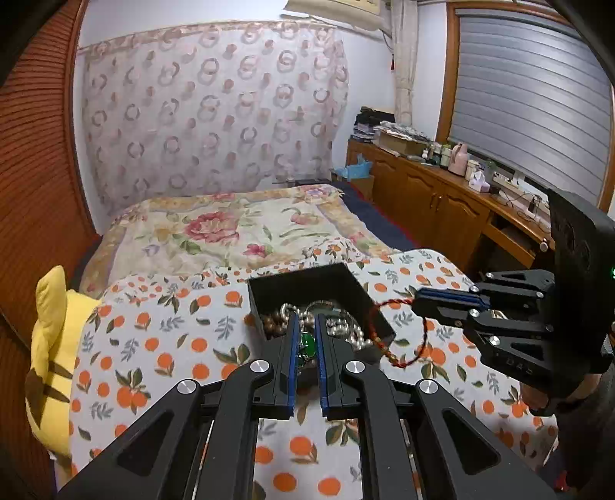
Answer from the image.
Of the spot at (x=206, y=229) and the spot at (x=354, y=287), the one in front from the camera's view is the spot at (x=354, y=287).
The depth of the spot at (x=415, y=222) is 157.8 centimeters.
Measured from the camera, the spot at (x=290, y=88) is 158.9 centimeters away.
